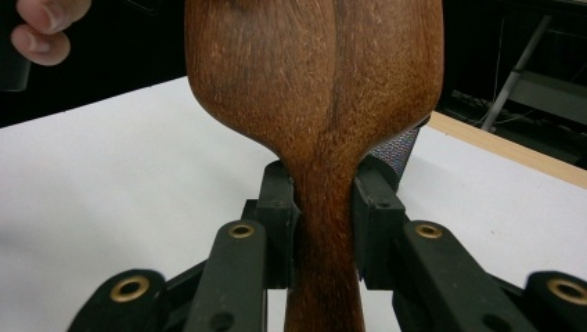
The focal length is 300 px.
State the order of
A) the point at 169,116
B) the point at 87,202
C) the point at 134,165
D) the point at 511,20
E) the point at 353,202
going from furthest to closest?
the point at 511,20 > the point at 169,116 > the point at 134,165 > the point at 87,202 > the point at 353,202

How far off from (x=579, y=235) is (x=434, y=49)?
1.126ft

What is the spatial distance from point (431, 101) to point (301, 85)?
37mm

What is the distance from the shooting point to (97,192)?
30.6 cm

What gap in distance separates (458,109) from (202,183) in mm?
1958

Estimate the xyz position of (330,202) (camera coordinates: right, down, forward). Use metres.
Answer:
(0.010, 0.010, 0.083)

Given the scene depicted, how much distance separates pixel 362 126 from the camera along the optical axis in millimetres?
82

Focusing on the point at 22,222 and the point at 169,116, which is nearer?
the point at 22,222

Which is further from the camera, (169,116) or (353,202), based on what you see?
(169,116)

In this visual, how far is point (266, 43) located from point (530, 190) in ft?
1.30

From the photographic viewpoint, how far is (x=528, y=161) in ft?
1.42

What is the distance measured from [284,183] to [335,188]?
0.047ft

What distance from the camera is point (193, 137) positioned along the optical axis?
391 millimetres

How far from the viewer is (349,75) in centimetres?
8.0

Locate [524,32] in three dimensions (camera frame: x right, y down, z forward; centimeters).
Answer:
(111.6, -64.3, 144.2)

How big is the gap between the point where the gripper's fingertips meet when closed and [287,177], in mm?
27

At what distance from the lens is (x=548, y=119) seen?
1756mm

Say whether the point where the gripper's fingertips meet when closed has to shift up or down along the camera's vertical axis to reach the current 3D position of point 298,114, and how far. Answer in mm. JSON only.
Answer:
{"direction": "up", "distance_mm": 21}

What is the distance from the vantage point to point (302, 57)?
0.08m

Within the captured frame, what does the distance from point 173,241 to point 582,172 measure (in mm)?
533

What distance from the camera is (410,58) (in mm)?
81

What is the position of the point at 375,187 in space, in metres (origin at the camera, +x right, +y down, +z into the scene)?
(0.022, 0.006, 0.081)

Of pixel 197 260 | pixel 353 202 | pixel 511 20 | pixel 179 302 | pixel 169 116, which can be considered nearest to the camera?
pixel 179 302

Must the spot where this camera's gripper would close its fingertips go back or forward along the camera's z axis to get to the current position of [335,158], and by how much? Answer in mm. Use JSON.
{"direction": "back", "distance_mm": 30}

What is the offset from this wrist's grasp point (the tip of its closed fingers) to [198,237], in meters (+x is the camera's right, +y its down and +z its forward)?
(-0.094, 0.058, 0.160)

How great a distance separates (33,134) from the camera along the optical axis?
14.77 inches
